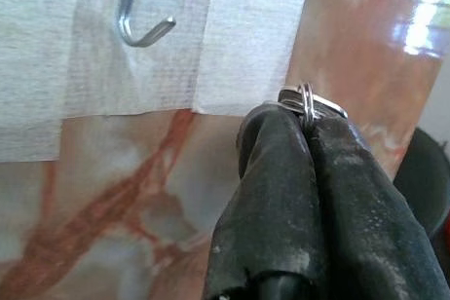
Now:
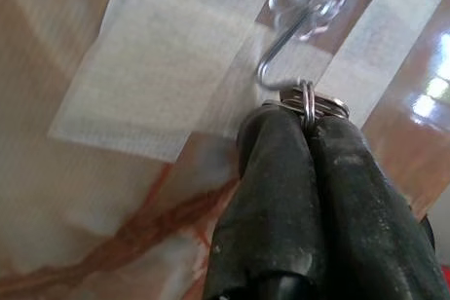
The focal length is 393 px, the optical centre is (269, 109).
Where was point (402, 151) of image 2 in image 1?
[357, 79]
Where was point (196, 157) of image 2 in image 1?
[83, 145]
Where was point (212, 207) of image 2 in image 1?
[139, 196]
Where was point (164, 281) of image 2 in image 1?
[117, 287]
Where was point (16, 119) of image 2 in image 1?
out of view
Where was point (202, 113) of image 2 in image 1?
[63, 94]
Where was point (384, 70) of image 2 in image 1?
out of view
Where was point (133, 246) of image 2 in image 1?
[56, 262]
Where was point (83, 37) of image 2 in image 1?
out of view
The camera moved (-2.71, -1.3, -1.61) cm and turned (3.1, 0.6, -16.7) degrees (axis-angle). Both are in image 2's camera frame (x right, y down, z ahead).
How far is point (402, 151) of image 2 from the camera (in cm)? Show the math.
Match in image 1: (357, 79)
Lens distortion: small
With the camera's turn undone = (357, 79) rotated by (-3.1, -0.6, 16.7) degrees = (354, 126)
Parallax in x = 354 − 402 = -48 px
Pixels from centre = 354 − 269 = 85 px
Depth = (focal length × move right − pixels from centre × move ahead) ÷ parallax = (393 × (-2.71) − 85 × (-1.61)) ÷ (-48) = (-1065.03 − (-136.85)) ÷ (-48) = -928.18 ÷ (-48) = 19.3 cm
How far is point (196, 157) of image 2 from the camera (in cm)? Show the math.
Match in image 1: (83, 145)
Lens distortion: small
With the camera's turn undone = (83, 145) rotated by (-3.1, -0.6, 16.7) degrees = (72, 110)
Parallax in x = 72 − 196 = -124 px
Pixels from centre = 72 − 269 = -197 px
Depth = (focal length × move right − pixels from centre × move ahead) ÷ parallax = (393 × (-2.71) − (-197) × (-1.61)) ÷ (-124) = (-1065.03 − 317.17) ÷ (-124) = -1382.2 ÷ (-124) = 11.1 cm
